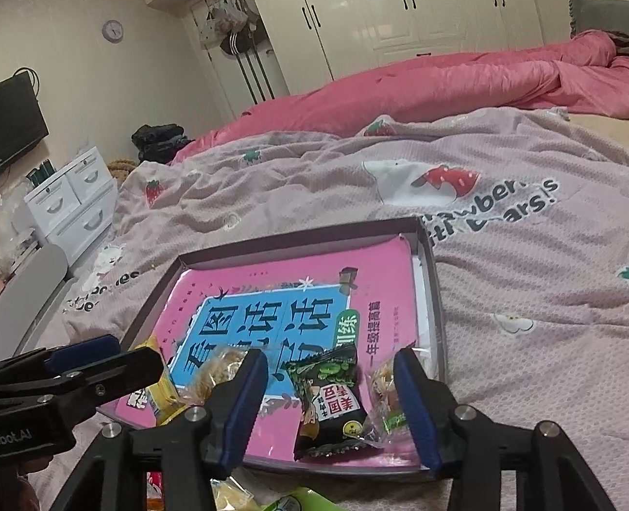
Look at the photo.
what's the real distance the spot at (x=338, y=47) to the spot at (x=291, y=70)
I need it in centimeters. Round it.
Best guess: 45 centimeters.
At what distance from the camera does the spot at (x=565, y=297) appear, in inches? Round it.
7 inches or so.
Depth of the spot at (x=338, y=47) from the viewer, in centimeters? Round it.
It's about 203 centimeters away.
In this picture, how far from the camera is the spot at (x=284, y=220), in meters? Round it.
0.39 meters, roughly.
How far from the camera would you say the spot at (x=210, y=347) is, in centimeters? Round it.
It's about 26 centimeters away.
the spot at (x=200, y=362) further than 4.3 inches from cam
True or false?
true
